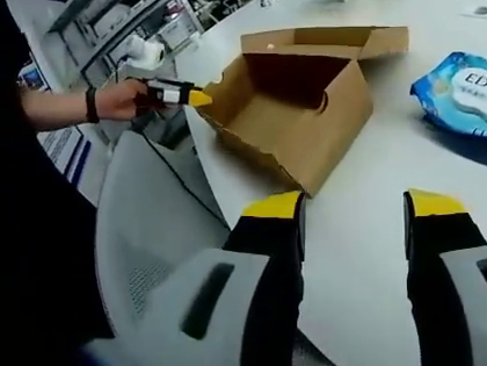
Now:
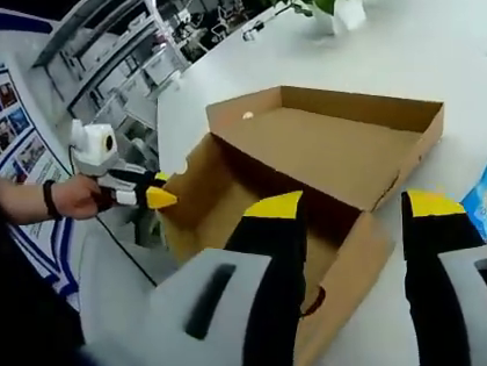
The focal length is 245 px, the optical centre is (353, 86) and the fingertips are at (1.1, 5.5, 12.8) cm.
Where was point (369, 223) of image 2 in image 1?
[356, 68]
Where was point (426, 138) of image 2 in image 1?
[394, 42]
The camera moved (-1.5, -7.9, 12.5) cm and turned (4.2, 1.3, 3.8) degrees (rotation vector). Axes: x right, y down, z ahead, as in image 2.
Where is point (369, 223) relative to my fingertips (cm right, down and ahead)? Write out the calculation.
Same point in image 1: (356, 68)
Lens distortion: too large to triangulate
Estimated depth ≈ 15.0 cm
Right of the camera ≈ 1.1 cm
Down from the camera ≈ 9.5 cm
Offset = (right, down, depth) − fingertips = (1.1, 9.5, 15.0) − (1.1, 5.5, 12.8) = (0.0, 4.0, 2.2) cm
Would the fingertips close on that exact spot? no
